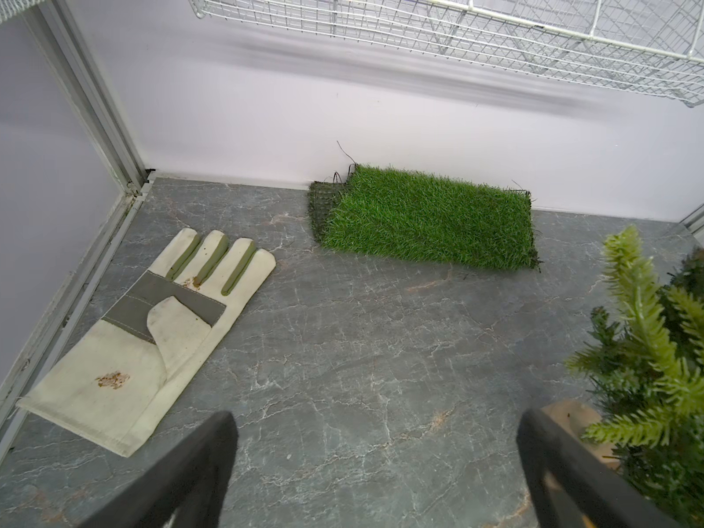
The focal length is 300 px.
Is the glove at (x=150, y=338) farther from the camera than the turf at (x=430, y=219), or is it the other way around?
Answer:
turf
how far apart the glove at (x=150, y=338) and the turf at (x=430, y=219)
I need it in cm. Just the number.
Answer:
40.7
